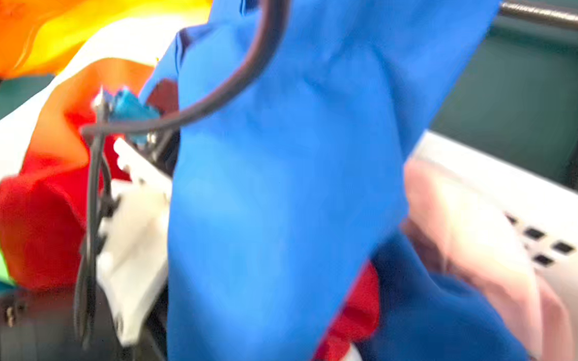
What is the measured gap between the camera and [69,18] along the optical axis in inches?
7.79

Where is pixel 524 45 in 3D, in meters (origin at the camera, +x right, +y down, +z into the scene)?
(0.168, -0.092, 0.304)

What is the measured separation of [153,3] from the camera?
198 mm

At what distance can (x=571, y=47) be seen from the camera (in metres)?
0.299

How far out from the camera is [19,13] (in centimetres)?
18.1

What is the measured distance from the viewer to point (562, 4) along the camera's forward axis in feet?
1.018

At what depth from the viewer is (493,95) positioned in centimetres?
29.4

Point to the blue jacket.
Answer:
[280,174]

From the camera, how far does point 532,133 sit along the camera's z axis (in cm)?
28.2

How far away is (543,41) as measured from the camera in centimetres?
30.3

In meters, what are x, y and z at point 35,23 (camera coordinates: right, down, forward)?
(-0.159, -0.093, 0.192)
